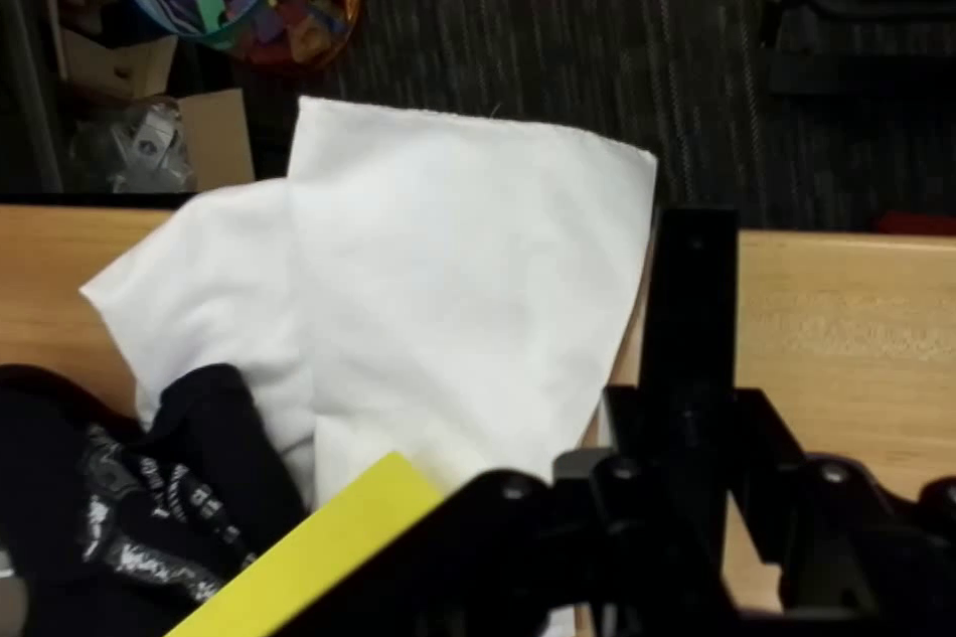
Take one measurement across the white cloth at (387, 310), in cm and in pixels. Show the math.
Real size ≈ 26.0 cm
Endpoints: (93, 278), (622, 337)
Size in the image = sqrt((622 - 93)^2 + (337 - 278)^2) = 532 px
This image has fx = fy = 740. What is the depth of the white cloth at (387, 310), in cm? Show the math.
Distance = focal length * real size / size in the image = 740 * 26.0 / 532 = 36.2 cm
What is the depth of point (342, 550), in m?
0.321
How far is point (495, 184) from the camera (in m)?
0.347
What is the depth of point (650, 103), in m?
1.275
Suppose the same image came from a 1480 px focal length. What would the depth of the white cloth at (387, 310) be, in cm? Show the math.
Distance = focal length * real size / size in the image = 1480 * 26.0 / 532 = 72.3 cm
